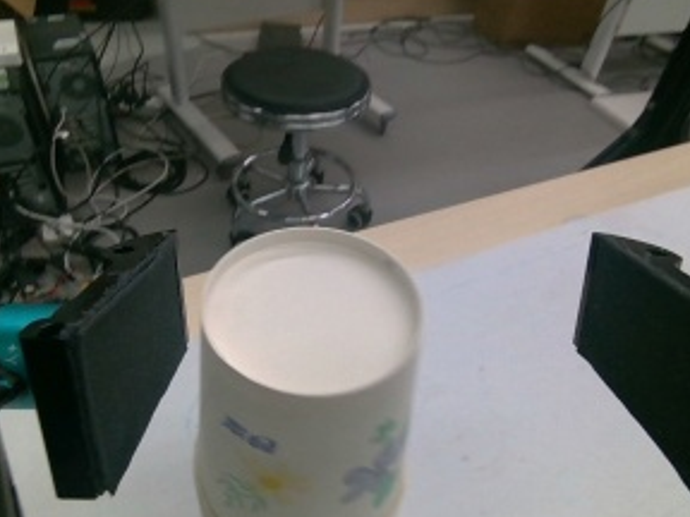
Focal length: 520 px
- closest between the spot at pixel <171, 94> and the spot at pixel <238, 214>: The spot at pixel <238, 214>.
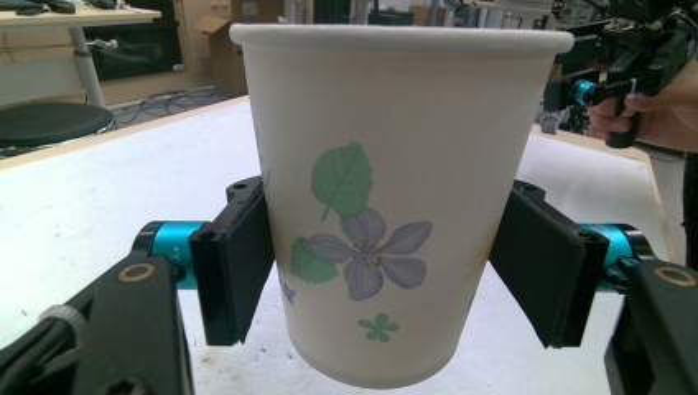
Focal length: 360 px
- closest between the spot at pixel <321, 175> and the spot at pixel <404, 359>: The spot at pixel <321, 175>.
